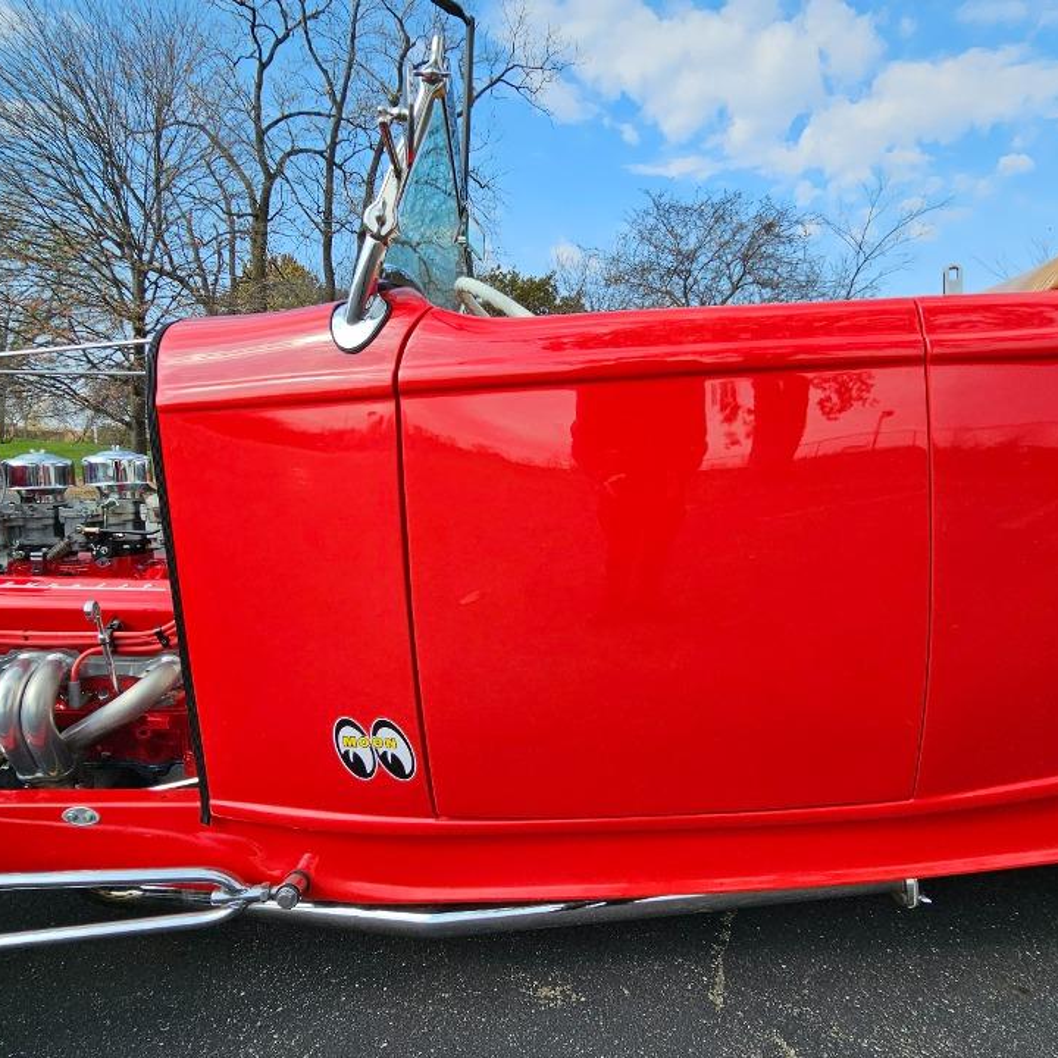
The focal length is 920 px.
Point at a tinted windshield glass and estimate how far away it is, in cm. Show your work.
Pixel: (432, 216)
Edge pixels: (428, 299), (443, 100)
Size in pixels = sqrt((443 - 428)**2 + (299 - 100)**2) = 200 px
True size ~ 31.2 cm
Distance = focal length * true size / size in pixels = 920 * 31.2 / 200 = 143.5 cm
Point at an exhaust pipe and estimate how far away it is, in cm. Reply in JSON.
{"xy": [31, 707], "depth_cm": 119.5}
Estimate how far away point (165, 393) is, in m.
1.032
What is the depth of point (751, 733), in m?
1.041
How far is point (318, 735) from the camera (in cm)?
106.6
